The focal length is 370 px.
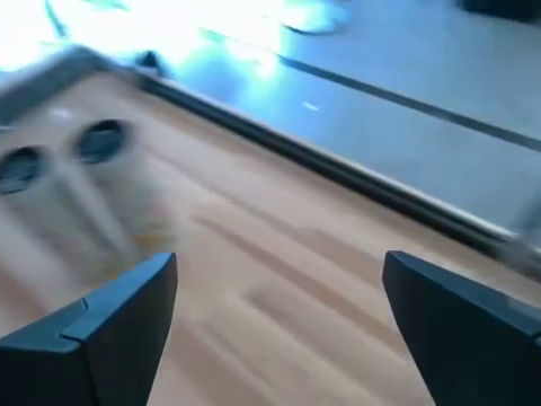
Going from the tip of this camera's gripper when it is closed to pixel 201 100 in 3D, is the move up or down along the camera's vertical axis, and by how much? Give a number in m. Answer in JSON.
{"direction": "up", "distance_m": 0.175}

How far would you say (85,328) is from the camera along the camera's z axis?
0.199ft

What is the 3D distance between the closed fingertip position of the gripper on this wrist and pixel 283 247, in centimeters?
30.1

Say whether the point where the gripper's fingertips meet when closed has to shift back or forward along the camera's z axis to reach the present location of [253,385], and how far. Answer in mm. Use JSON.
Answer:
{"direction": "forward", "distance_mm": 212}

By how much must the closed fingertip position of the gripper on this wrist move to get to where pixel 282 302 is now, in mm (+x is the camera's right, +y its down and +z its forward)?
(7, 81, 259)

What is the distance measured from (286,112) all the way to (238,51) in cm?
68.8

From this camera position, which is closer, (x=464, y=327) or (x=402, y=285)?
(x=464, y=327)

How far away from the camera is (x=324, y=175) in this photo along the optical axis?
1.536 feet

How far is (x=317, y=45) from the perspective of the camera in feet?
7.531

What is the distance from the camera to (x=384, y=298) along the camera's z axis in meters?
0.365

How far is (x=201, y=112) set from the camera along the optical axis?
1.822 feet

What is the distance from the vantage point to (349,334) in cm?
34.6

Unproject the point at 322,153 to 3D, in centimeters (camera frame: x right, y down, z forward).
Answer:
(6.6, -6.3, 47.2)

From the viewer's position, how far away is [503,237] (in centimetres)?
38.6

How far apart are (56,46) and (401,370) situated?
0.796m

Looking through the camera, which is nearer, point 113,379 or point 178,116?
point 113,379

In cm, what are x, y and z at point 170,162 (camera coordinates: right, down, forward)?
(-13.9, -5.6, 50.0)

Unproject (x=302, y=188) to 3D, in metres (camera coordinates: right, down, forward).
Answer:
(0.039, -0.018, 0.457)

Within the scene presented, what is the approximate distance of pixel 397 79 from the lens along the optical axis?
2.045 metres

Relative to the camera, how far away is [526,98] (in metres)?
1.928

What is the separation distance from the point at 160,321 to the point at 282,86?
2.094m

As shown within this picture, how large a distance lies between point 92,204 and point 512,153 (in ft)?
6.208

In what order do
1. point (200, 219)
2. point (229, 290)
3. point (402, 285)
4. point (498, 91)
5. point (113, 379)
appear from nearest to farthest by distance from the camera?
point (113, 379)
point (402, 285)
point (229, 290)
point (200, 219)
point (498, 91)

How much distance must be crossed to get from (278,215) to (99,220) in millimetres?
197

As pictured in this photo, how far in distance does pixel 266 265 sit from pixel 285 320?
6.4 centimetres

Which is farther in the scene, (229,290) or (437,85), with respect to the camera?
(437,85)

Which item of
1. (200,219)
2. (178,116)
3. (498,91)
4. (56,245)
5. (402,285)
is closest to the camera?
(402,285)
